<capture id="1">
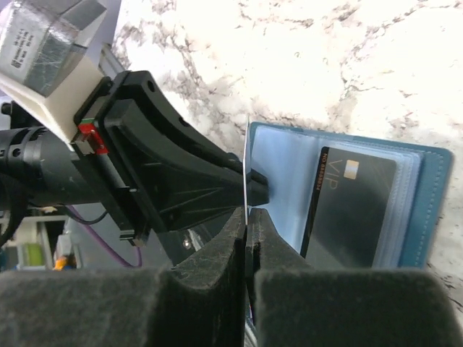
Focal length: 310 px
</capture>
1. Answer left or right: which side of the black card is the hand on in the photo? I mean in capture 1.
left
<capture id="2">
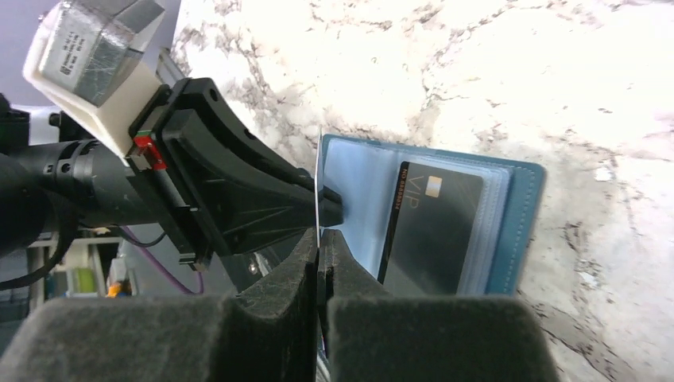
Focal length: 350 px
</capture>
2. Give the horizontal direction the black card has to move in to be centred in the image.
left
